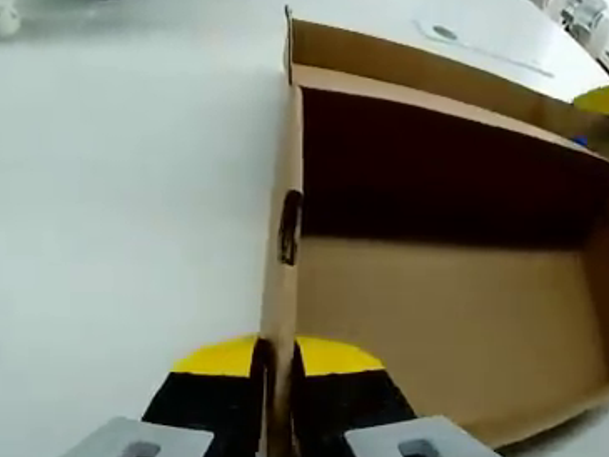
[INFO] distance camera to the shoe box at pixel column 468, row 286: 20.7 cm
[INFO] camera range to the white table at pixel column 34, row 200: 19.1 cm
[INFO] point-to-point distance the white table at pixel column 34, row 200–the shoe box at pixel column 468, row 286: 29.5 cm
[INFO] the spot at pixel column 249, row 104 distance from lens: 27.5 cm
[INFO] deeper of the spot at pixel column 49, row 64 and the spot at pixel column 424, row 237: The spot at pixel column 49, row 64
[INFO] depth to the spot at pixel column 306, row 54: 27.5 cm
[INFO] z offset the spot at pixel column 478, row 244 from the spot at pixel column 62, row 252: 4.6 cm
